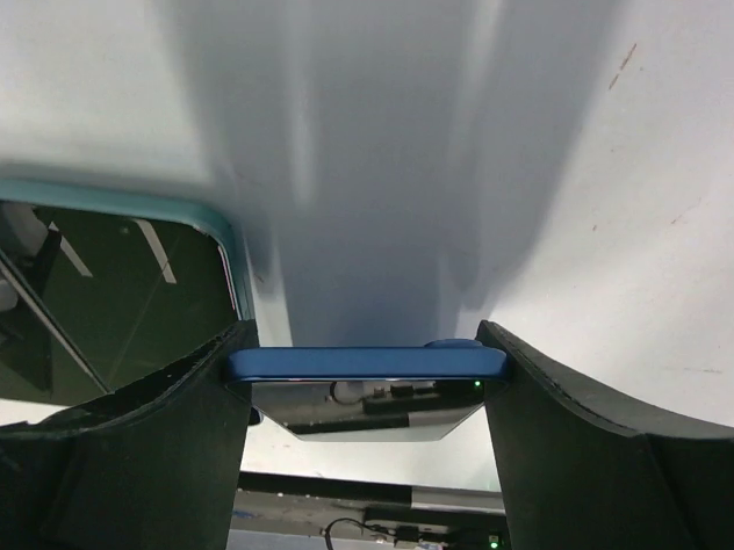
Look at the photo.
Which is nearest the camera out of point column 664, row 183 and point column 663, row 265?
point column 664, row 183
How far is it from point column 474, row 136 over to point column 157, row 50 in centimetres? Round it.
7 centimeters
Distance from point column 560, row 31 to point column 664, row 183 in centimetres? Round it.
5 centimeters
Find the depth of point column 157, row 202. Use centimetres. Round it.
12 centimeters
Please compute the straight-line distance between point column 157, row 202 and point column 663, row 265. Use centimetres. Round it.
15 centimeters
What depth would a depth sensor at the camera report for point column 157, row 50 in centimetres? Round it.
10 centimeters
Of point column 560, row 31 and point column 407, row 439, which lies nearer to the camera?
point column 560, row 31
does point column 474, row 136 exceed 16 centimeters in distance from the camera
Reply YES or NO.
NO
